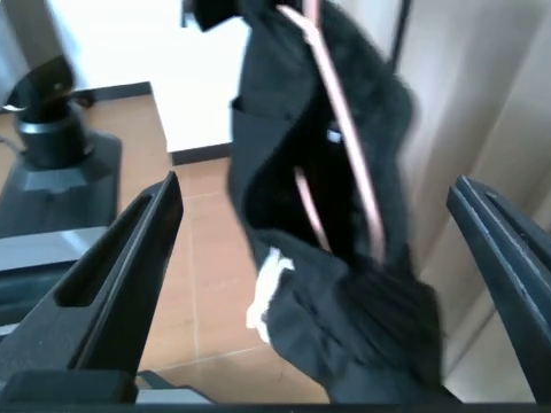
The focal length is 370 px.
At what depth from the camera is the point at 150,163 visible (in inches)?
76.28

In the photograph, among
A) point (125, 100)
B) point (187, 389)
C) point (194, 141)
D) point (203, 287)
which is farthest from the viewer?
point (125, 100)

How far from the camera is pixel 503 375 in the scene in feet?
3.183

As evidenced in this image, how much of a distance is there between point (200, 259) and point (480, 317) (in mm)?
1009

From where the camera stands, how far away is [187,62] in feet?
5.200

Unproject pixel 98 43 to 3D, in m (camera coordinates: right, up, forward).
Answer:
(-1.028, 0.948, 2.137)

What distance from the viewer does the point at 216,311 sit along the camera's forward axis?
4.360ft

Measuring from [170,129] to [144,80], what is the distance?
75.4 centimetres

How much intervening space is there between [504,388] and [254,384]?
727 millimetres

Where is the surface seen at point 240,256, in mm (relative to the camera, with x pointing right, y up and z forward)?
(-145, -203, 1511)

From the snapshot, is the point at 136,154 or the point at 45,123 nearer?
the point at 45,123

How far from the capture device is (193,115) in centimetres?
175.4

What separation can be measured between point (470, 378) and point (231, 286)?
855 mm

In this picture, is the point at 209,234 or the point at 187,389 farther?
the point at 209,234

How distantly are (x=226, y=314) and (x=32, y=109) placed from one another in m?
1.009

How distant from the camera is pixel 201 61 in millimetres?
1590

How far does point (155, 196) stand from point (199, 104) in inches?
65.98

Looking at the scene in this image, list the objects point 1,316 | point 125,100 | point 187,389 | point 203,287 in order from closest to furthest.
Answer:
1. point 1,316
2. point 187,389
3. point 203,287
4. point 125,100

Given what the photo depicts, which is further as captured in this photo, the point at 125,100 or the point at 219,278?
the point at 125,100

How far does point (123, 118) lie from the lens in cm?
225.5

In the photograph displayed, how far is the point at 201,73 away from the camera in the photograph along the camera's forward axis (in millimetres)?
1626

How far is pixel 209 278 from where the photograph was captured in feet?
4.687

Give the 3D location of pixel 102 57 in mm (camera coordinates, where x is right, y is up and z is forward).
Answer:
(-1028, 884, 2196)
